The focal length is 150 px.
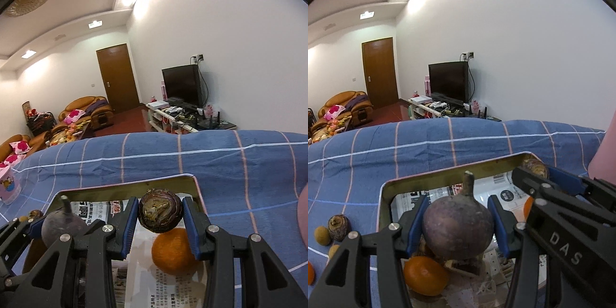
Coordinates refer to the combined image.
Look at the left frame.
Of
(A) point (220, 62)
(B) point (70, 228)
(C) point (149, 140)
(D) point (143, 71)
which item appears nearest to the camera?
(B) point (70, 228)

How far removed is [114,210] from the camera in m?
0.186

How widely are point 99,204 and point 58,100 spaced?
14.456 feet

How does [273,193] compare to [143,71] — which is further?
[143,71]

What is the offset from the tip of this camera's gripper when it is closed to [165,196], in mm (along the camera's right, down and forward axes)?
(3, -12, -16)

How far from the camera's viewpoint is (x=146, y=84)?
318.9cm

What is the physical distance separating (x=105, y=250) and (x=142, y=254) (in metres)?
0.094

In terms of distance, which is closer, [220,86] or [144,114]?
[220,86]

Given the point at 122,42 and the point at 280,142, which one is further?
the point at 122,42

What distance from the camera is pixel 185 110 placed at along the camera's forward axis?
1.492 m

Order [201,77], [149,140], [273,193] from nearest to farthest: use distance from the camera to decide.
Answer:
[273,193], [149,140], [201,77]

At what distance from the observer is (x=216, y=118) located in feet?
3.582

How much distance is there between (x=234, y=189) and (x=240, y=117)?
1126 mm

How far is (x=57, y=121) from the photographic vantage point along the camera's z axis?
11.579 feet

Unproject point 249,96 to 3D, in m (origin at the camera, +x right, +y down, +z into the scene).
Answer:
(0.714, -0.448, 0.863)

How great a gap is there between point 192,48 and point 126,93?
10.032 feet

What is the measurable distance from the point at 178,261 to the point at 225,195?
0.368 feet

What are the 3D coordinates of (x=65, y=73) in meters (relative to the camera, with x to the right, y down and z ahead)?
(-2.485, -2.308, 3.081)

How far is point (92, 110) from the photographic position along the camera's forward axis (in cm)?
310.7

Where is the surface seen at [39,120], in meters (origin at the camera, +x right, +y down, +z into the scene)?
(-2.996, -0.940, 2.885)

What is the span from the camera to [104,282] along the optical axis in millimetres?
38

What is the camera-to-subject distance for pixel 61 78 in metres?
3.084

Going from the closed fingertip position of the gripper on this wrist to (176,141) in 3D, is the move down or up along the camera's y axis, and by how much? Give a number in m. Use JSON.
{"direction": "up", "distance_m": 0.063}

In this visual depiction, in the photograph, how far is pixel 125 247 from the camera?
66 mm

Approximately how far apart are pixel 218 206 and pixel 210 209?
0.012m

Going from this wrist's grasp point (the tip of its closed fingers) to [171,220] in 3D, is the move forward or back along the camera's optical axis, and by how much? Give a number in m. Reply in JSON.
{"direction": "back", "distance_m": 0.027}

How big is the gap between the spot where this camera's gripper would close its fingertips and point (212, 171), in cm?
9.1
